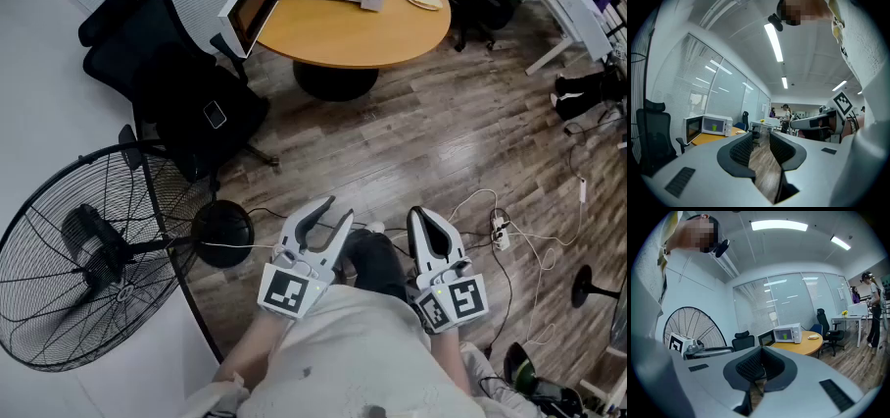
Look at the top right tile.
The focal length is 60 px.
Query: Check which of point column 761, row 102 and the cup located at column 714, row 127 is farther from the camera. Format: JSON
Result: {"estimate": "point column 761, row 102"}
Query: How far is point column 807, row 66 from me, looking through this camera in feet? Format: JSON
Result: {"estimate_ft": 8.7}
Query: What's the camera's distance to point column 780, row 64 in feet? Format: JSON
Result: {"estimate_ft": 9.4}
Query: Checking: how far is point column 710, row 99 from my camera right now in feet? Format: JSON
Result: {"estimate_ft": 3.8}
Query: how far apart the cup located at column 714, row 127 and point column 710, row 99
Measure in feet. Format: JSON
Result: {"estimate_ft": 2.4}
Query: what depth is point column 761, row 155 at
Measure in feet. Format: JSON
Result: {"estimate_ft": 5.0}
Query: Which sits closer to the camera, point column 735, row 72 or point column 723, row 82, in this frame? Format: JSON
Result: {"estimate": "point column 723, row 82"}
